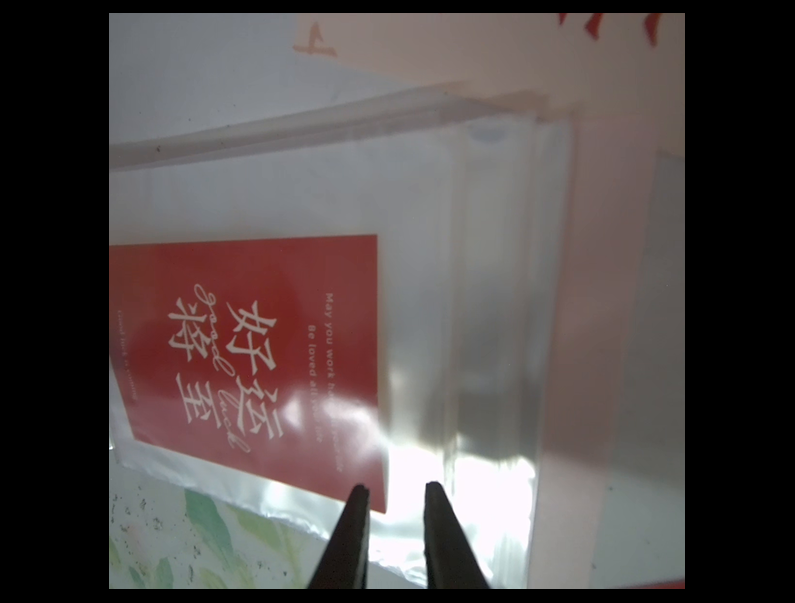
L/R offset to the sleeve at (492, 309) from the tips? 29 mm right
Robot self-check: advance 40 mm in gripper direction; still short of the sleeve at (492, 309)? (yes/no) no
